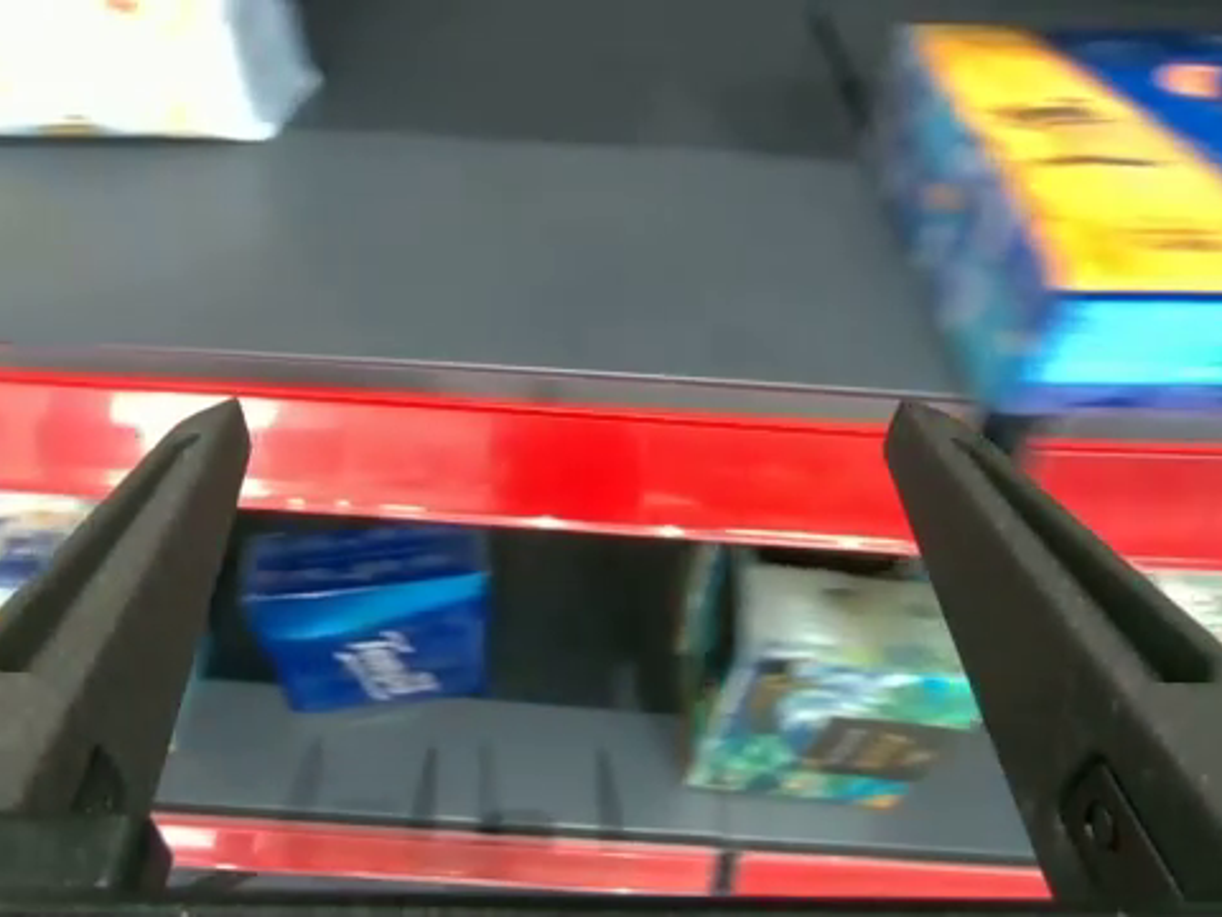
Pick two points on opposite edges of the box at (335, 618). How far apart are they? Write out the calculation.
Real size ≈ 14.1 cm
Edges: (251, 626), (485, 606)
Size in the image = √((485 − 251)² + (626 − 606)²) = 235 px
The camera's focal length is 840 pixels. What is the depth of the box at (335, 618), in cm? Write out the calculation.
Depth = focal length × real size / size in the image = 840 × 14.1 / 235 = 50.4 cm
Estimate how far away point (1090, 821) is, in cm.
7.9
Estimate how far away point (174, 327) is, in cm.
25.5
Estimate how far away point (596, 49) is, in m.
0.388
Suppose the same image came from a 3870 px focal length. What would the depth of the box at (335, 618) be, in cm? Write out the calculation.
Depth = focal length × real size / size in the image = 3870 × 14.1 / 235 = 232.2 cm
